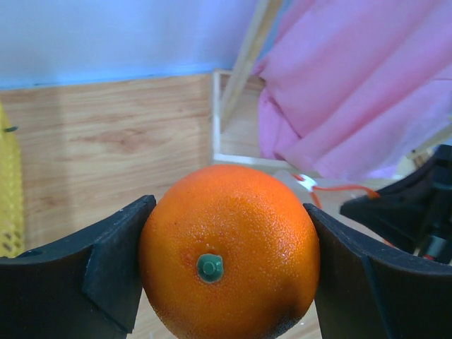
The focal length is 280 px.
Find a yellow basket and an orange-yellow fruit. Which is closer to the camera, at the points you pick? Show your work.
Yellow basket: at (11, 194), depth ≈ 37.2 cm
Orange-yellow fruit: at (231, 212), depth ≈ 10.0 cm
Depths: 10.0 < 37.2
Closer: orange-yellow fruit
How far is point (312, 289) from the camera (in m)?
0.104
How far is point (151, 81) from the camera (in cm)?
61.3
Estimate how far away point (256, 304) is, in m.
0.092
